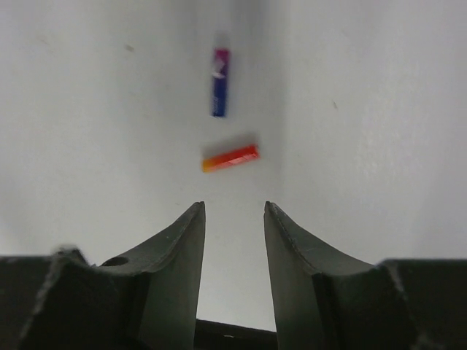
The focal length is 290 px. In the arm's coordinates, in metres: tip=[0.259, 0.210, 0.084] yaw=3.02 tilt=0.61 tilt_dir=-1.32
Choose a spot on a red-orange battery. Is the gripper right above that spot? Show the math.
Red-orange battery: at (249, 153)
Spot straight below the gripper: (257, 171)
Gap right in the image ≈ -0.005 m
Gap up in the image ≈ 0.016 m
Image right, in the arm's axes = (cos(yaw), sin(yaw)) = (cos(3.02), sin(3.02)) = (-0.993, 0.121)
Image up, in the arm's axes = (-sin(yaw), cos(yaw)) = (-0.121, -0.993)
Move = gap right * image right + gap up * image up = -0.005 * (-0.993, 0.121) + 0.016 * (-0.121, -0.993) = (0.003, -0.016) m
Target = tip + move = (0.259, 0.210) + (0.003, -0.016) = (0.262, 0.194) m
Length of the move = sqrt(0.003^2 + (-0.016)^2) = 0.016 m
Lined up (within 0.02 m)? 0.016 < 0.02, so yes
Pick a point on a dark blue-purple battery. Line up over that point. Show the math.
Dark blue-purple battery: at (221, 54)
Spot straight below the gripper: (257, 171)
Gap right in the image ≈ -0.022 m
Gap up in the image ≈ 0.079 m
Image right, in the arm's axes = (cos(yaw), sin(yaw)) = (cos(3.02), sin(3.02)) = (-0.993, 0.121)
Image up, in the arm's axes = (-sin(yaw), cos(yaw)) = (-0.121, -0.993)
Move = gap right * image right + gap up * image up = -0.022 * (-0.993, 0.121) + 0.079 * (-0.121, -0.993) = (0.012, -0.081) m
Target = tip + move = (0.259, 0.210) + (0.012, -0.081) = (0.271, 0.129) m
Length of the move = sqrt(0.012^2 + (-0.081)^2) = 0.082 m
Lined up before moving (within 0.02 m)? 0.082 >= 0.02, so no
